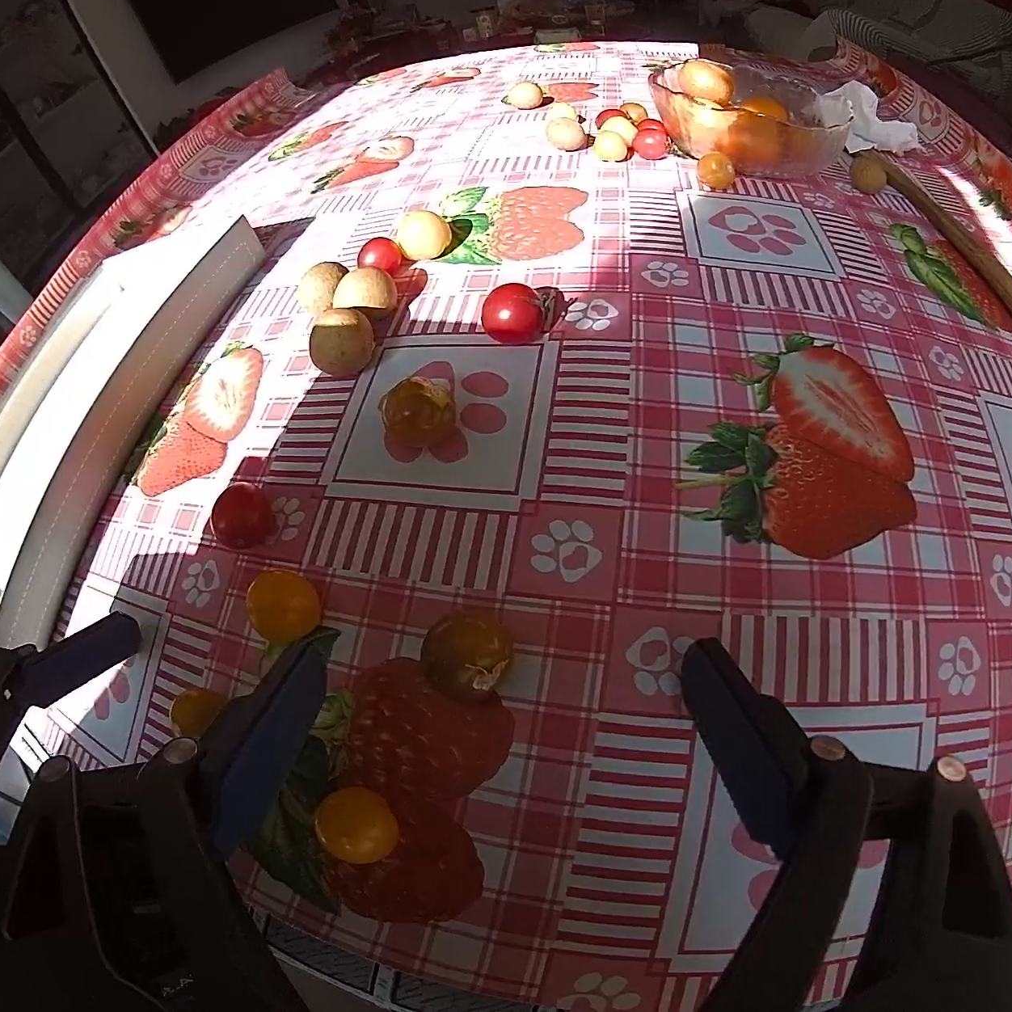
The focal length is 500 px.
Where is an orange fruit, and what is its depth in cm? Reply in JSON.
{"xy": [283, 605], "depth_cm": 12.7}
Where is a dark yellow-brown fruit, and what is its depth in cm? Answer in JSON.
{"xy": [466, 657], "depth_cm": 10.9}
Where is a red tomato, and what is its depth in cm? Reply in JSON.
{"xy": [240, 516], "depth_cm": 14.6}
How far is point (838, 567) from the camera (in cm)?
11.6
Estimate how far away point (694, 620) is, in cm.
12.0
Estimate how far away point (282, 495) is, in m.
0.164
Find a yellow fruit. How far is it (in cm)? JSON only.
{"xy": [356, 827], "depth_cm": 9.8}
